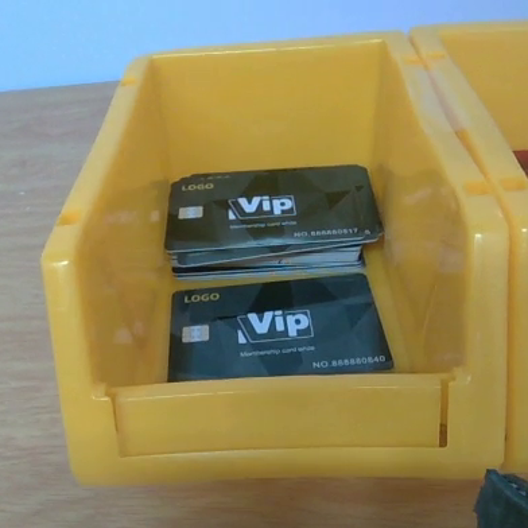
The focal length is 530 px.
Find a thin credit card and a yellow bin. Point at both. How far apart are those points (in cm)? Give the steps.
Thin credit card: at (305, 326), depth ≈ 21.4 cm
Yellow bin: at (353, 100), depth ≈ 23.7 cm
Offset in the image plane ≈ 10.5 cm
Depth offset = 23.7 - 21.4 = 2.3 cm
Distance = √(offset in the image plane² + depth offset²) = √(10.5² + 2.3²) = 10.7 cm
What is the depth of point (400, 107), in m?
0.197
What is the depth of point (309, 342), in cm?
20.8
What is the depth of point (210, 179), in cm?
25.9
